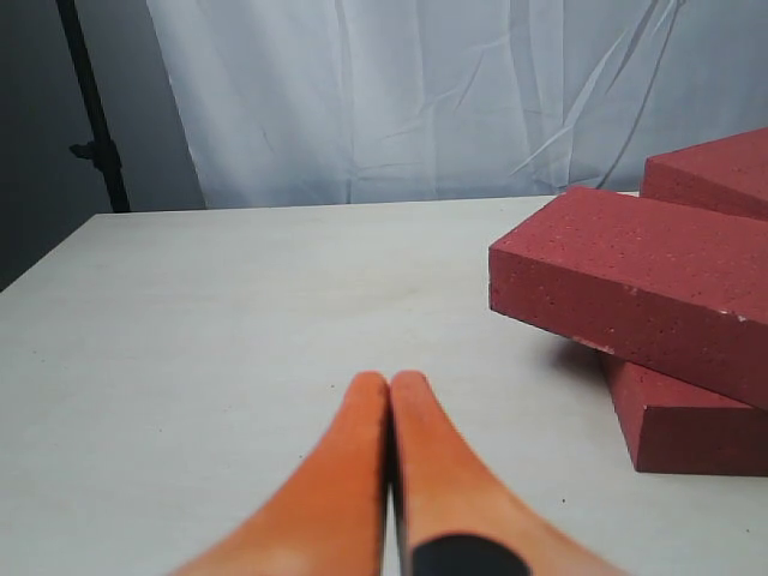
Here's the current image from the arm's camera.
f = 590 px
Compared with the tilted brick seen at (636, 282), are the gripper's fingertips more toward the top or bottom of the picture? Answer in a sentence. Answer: The gripper's fingertips are nearer the bottom of the picture than the tilted brick seen at (636, 282).
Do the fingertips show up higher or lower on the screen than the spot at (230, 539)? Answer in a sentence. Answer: In the picture, the fingertips appear higher than the spot at (230, 539).
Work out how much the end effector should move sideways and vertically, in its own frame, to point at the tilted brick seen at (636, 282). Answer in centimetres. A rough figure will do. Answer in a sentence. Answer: Move the gripper 13 cm to the right and 5 cm down.
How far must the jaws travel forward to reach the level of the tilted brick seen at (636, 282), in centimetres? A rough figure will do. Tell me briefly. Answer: About 19 cm.
